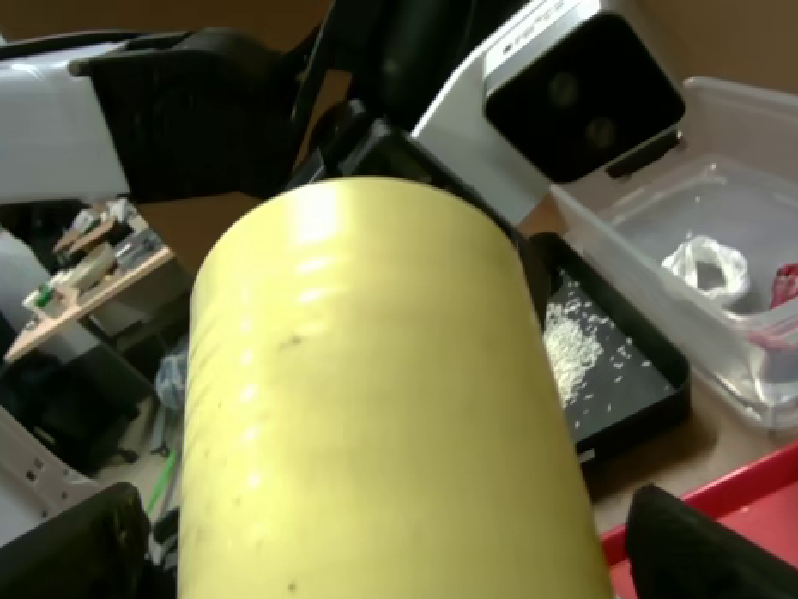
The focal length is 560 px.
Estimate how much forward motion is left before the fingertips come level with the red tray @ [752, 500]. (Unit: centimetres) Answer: 18.9 cm
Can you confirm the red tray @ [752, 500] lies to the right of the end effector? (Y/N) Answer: Y
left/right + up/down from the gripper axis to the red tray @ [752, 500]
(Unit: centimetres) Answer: right 22.4 cm / down 17.7 cm
